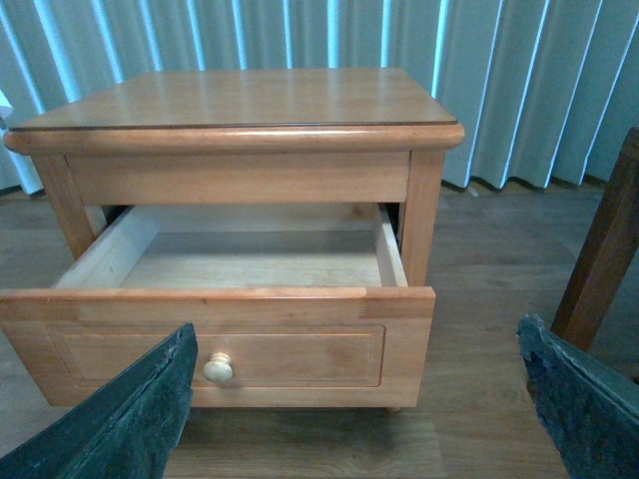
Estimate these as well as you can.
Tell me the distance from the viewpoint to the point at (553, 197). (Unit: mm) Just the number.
1407

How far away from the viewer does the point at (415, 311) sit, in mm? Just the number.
327

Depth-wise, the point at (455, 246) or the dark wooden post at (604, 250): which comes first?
dark wooden post at (604, 250)

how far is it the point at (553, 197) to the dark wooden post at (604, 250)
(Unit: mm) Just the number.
992

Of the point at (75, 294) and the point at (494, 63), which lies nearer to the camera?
point at (75, 294)

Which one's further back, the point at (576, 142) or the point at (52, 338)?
point at (576, 142)

